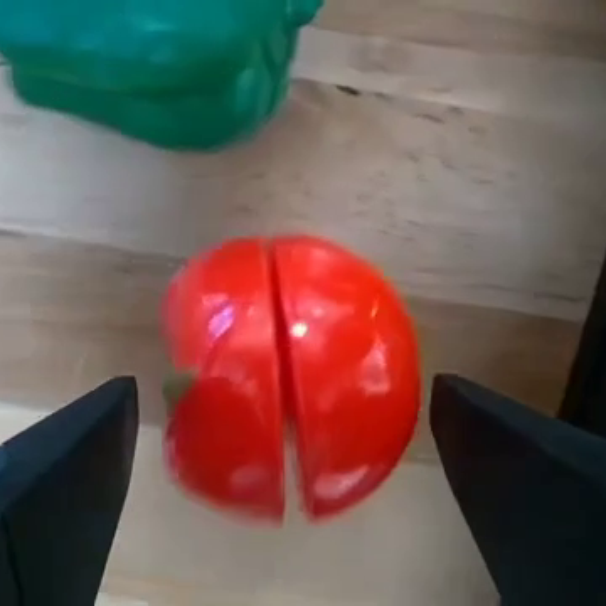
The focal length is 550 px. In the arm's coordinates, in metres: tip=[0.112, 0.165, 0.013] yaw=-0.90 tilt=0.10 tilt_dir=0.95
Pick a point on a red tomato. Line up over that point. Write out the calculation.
Red tomato: at (290, 335)
Where the gripper would land: (293, 398)
Offset right in the picture ≈ -0.001 m
Offset up in the picture ≈ 0.019 m
Picture right, in the arm's axes = (cos(yaw), sin(yaw)) = (cos(-0.90), sin(-0.90)) = (0.622, -0.783)
Picture up, in the arm's axes = (-sin(yaw), cos(yaw)) = (0.783, 0.622)
Move = offset right × picture right + offset up × picture up = -0.001 × (0.622, -0.783) + 0.019 × (0.783, 0.622) = (0.014, 0.013) m
New position = tip + move = (0.112, 0.165) + (0.014, 0.013) = (0.126, 0.178) m
Distance to move = √(0.014² + 0.013²) = 0.019 m
Lined up to begin with (within 0.02 m)? 0.019 < 0.02, so yes
